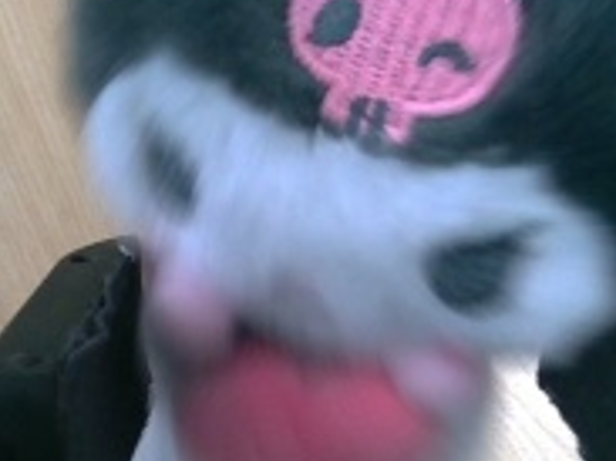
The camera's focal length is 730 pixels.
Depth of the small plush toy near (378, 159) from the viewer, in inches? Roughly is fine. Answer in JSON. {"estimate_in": 3}
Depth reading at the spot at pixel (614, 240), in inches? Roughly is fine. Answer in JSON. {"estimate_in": 3}
